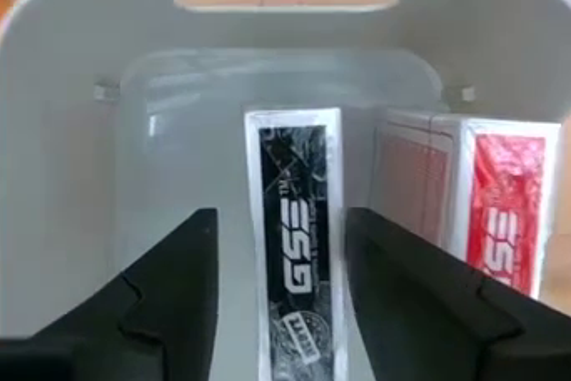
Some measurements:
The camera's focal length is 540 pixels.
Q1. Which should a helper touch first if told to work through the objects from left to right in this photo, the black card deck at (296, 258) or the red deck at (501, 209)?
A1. the black card deck

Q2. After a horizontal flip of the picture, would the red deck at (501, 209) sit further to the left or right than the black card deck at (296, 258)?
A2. left

